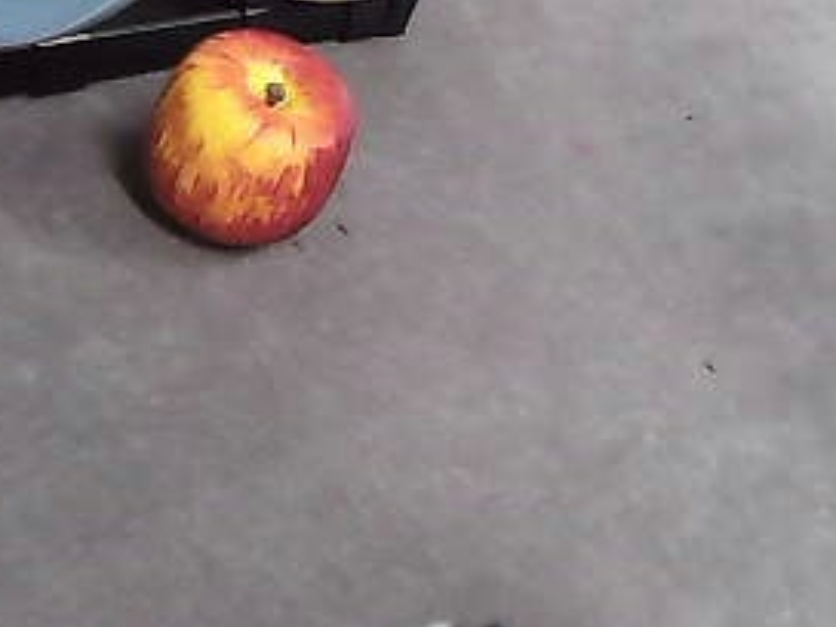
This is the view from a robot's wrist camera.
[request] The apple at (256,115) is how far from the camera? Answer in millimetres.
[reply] 472 millimetres
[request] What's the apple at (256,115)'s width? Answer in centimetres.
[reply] 6.6 centimetres
